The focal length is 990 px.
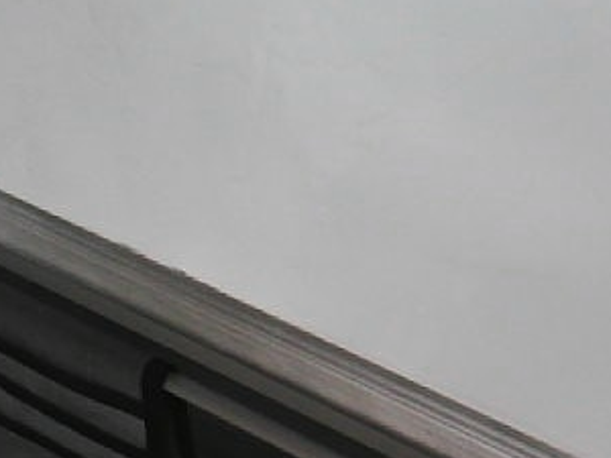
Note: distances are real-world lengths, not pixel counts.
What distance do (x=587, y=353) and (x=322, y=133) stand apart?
0.352ft

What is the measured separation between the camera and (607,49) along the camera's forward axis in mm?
279

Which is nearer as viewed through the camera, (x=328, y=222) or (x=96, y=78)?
(x=328, y=222)

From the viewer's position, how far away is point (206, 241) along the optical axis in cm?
34.7

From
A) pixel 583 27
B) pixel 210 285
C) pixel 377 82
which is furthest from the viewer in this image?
pixel 210 285

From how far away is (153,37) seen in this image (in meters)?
0.34

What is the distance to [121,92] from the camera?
35.4cm

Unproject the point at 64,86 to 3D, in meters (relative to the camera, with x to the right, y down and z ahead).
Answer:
(-0.087, -0.051, 0.365)

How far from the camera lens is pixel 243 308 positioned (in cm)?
34.3

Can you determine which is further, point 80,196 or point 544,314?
point 80,196

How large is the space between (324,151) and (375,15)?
46 mm

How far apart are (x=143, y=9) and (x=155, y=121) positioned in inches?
1.50

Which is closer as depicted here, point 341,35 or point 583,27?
point 583,27

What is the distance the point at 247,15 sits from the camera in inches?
12.93

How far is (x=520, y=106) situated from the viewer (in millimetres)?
292

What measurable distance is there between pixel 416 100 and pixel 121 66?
0.11m

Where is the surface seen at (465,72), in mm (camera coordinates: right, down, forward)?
(48, -47, 298)

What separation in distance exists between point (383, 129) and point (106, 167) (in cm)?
10.8

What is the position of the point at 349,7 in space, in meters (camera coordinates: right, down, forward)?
(0.014, -0.069, 0.312)

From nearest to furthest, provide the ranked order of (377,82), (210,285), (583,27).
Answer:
(583,27) → (377,82) → (210,285)

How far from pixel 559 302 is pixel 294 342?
9.1cm

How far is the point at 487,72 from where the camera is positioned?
0.29 metres

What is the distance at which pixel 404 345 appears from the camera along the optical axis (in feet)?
1.04
